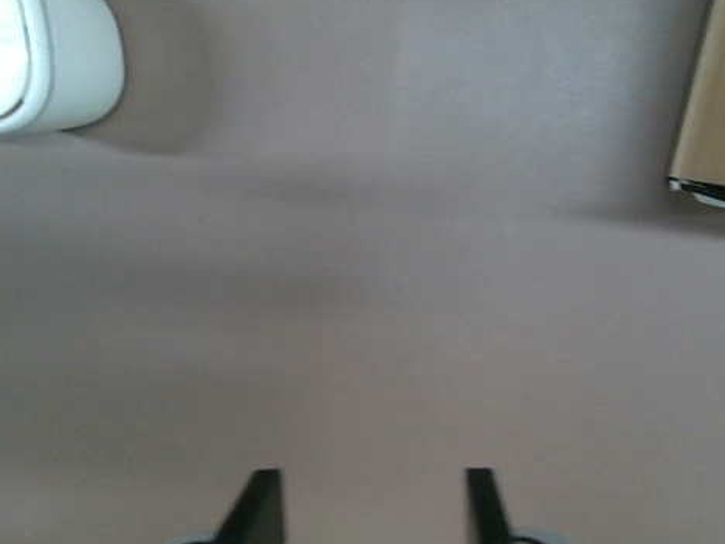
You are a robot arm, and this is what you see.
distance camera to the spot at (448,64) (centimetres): 51.7
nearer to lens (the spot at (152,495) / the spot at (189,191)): spot at (189,191)
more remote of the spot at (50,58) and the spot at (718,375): spot at (718,375)
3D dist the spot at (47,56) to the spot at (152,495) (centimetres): 45.4
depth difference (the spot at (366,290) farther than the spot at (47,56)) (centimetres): 15.8
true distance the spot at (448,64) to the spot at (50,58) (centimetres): 30.3
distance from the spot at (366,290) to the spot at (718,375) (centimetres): 36.2
